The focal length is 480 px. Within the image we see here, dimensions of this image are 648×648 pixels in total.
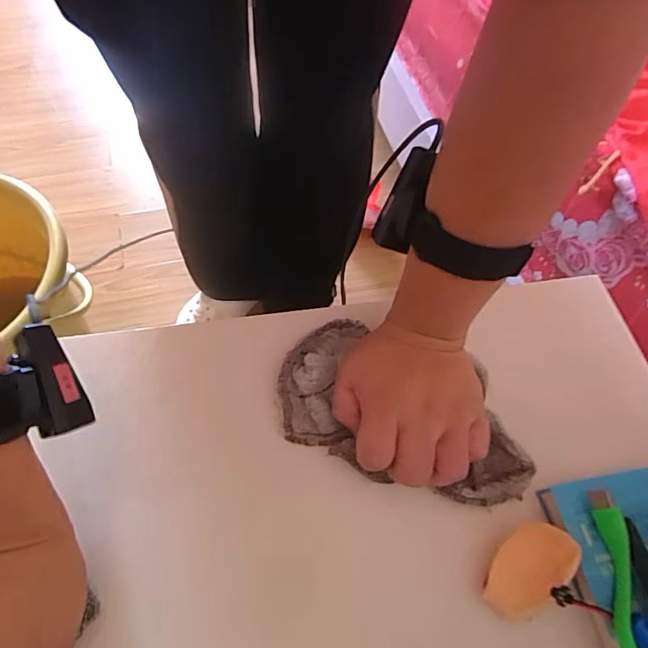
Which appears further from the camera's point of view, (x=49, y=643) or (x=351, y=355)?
(x=351, y=355)

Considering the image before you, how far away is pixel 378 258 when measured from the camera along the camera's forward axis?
39.38 inches

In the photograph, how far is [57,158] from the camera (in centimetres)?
110.6

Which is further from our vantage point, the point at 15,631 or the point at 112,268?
the point at 112,268

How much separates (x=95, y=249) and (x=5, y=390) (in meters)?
0.84

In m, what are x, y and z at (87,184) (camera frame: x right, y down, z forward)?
(-0.551, -0.322, 1.081)

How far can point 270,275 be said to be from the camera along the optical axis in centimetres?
79.7

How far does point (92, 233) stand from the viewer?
3.329 feet

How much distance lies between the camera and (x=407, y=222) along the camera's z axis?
32.0cm

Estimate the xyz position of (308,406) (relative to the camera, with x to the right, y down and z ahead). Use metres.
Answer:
(-0.013, 0.060, 0.347)

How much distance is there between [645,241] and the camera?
1.717ft

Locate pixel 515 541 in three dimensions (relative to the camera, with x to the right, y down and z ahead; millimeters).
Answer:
(122, 141, 317)

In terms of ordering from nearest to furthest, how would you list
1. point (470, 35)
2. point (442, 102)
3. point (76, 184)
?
point (470, 35)
point (442, 102)
point (76, 184)

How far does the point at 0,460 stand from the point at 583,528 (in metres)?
0.35

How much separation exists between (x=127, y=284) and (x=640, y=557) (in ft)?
2.95

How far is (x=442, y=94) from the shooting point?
834mm

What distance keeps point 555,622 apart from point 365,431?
0.593 feet

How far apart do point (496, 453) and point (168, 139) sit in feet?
1.87

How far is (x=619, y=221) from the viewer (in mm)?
553

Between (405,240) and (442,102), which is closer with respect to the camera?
(405,240)

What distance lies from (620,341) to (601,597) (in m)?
0.21

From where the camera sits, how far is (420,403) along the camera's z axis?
1.010ft

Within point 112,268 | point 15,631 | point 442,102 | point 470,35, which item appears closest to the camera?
point 15,631
